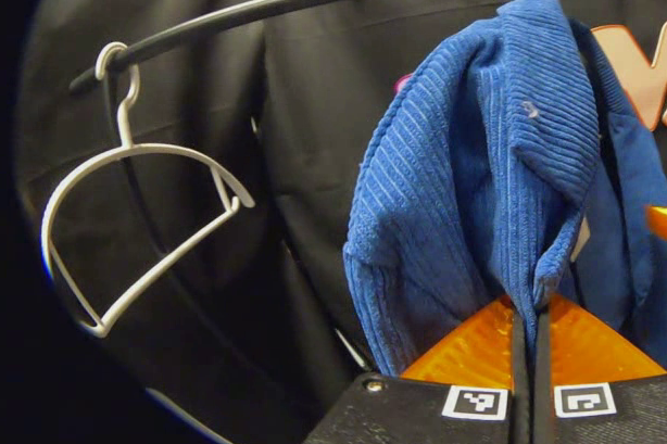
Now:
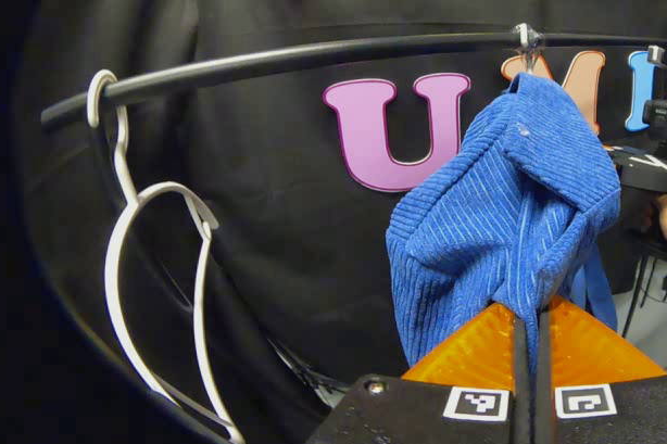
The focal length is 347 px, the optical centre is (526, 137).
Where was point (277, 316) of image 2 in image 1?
[348, 308]
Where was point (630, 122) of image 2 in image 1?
out of view
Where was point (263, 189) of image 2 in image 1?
[336, 181]
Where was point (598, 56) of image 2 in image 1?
out of view
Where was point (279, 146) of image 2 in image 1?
[351, 138]
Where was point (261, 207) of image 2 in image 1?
[334, 199]
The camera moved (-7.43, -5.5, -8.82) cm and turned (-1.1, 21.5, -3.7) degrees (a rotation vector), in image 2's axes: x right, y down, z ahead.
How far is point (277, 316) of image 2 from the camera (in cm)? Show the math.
In image 1: (348, 308)
Lens distortion: too large to triangulate
Estimated depth ~ 51.6 cm
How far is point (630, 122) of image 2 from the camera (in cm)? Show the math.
In image 1: out of view, so can't triangulate
Estimated depth ~ 102.7 cm
